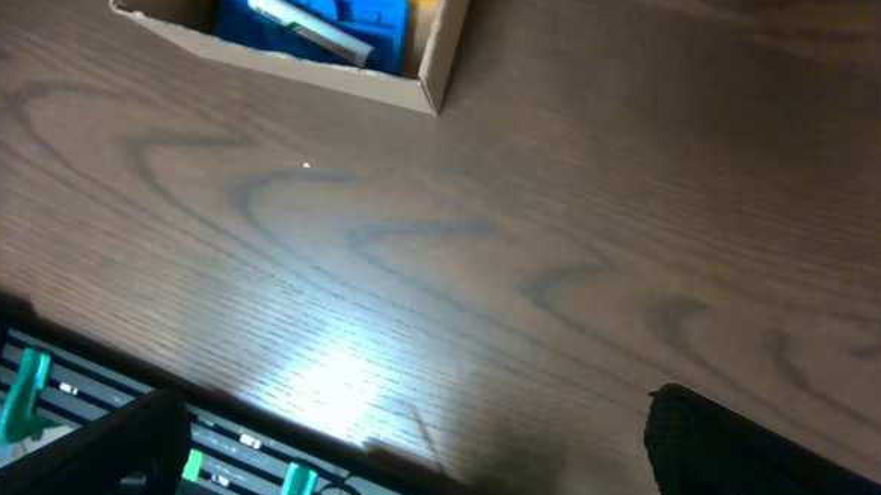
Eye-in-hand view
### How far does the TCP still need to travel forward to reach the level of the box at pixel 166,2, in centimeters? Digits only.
28.2

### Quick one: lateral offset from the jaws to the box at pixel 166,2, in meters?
0.163 to the left

